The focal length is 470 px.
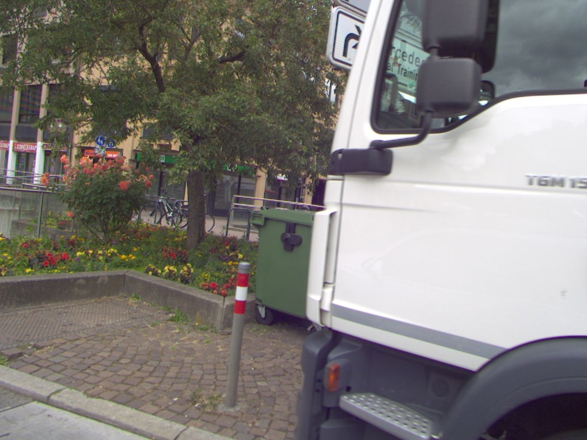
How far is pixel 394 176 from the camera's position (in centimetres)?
162

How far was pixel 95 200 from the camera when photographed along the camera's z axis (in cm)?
792

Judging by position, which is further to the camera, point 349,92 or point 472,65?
point 349,92

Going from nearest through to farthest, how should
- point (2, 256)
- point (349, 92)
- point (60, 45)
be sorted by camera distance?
point (349, 92) → point (60, 45) → point (2, 256)

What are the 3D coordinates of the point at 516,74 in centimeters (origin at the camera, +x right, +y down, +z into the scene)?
(75, -47, 150)

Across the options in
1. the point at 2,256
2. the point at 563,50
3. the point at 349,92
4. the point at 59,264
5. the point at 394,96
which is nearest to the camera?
the point at 563,50

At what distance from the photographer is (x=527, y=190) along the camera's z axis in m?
1.43

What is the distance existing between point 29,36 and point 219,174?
6.98m

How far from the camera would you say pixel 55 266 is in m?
6.33

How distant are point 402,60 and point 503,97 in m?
0.46

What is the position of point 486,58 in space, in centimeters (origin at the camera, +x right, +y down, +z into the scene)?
(66, -53, 154)

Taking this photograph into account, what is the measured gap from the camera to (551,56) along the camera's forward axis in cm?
140

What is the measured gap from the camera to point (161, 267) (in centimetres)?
687

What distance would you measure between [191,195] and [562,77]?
781cm

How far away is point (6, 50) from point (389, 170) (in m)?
8.29

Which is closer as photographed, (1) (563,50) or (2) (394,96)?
(1) (563,50)

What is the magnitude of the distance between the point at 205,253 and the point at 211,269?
1055 mm

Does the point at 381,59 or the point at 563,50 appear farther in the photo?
the point at 381,59

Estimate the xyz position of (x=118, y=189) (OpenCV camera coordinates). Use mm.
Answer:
(-2805, -475, 7859)

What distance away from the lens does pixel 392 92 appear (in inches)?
71.4

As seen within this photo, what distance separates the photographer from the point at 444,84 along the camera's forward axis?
4.54 ft

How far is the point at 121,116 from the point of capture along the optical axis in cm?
633

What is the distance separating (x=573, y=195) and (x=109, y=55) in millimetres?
5840
